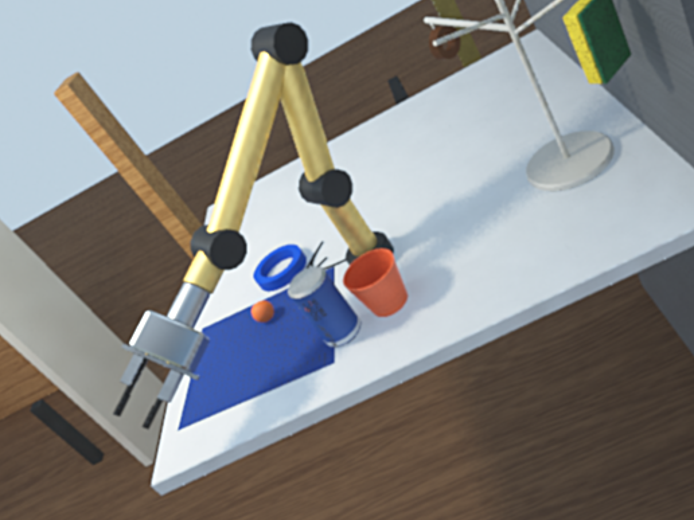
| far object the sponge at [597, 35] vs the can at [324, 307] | can |
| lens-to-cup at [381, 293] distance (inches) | 42 |
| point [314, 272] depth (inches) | 42 |
